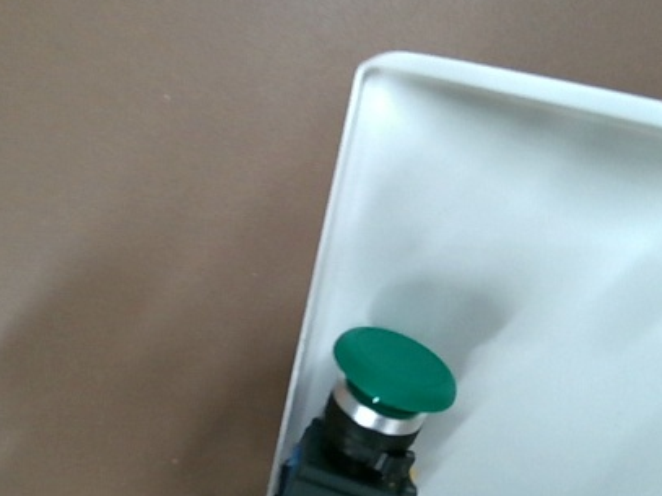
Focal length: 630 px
<question>Looking at this picture, how long is the green-capped button?</question>
<answer>0.04 m</answer>
<question>What is the depth value of the green-capped button?</question>
<answer>0.19 m</answer>
<question>width check, the green-capped button vs 0.015 m: is it wider
(Y/N)</question>
<answer>Y</answer>
